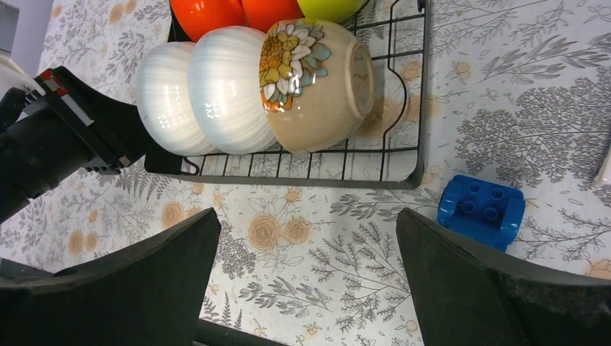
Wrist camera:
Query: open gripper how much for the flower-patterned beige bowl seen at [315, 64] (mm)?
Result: about 92 millimetres
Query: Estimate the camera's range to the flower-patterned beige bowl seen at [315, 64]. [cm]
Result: about 21.9 centimetres
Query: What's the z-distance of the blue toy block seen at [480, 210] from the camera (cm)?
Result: about 24.0 centimetres
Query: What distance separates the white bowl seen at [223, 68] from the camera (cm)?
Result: about 24.8 centimetres
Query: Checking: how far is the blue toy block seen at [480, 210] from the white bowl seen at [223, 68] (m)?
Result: about 0.230 metres
